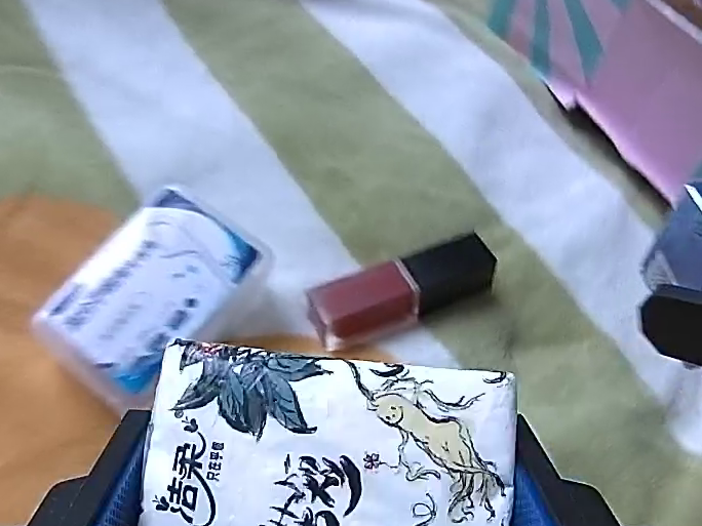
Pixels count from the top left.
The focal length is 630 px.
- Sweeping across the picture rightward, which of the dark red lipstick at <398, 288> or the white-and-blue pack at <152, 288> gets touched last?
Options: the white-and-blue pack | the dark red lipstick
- the dark red lipstick
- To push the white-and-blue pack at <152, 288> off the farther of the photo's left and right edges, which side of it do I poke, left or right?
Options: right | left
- left
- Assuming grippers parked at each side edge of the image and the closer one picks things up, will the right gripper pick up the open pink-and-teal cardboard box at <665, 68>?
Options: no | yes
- yes
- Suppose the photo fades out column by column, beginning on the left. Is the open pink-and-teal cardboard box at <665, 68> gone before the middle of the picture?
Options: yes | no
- no
